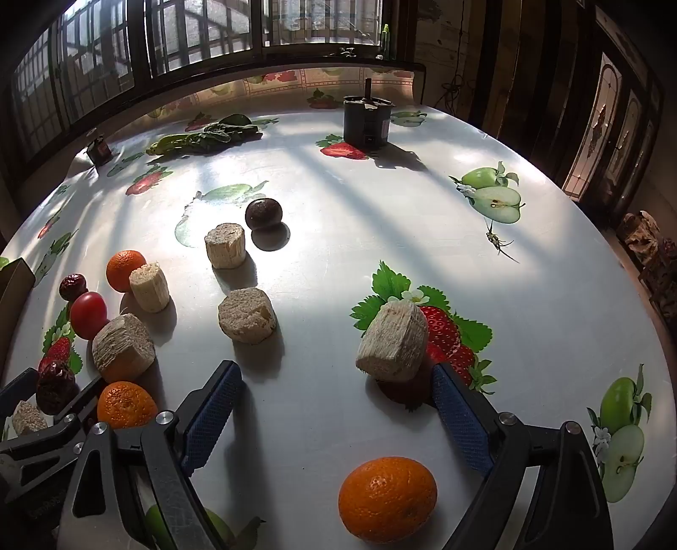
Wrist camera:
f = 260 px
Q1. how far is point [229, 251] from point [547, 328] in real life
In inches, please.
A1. ~8.3 inches

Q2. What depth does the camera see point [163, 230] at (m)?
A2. Approximately 0.184 metres.

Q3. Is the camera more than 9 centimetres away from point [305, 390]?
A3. Yes.

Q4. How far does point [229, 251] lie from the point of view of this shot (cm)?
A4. Roughly 14.6 centimetres.

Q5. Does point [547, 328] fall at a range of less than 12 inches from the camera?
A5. Yes.

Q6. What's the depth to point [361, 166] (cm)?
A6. 24.4 centimetres or so.

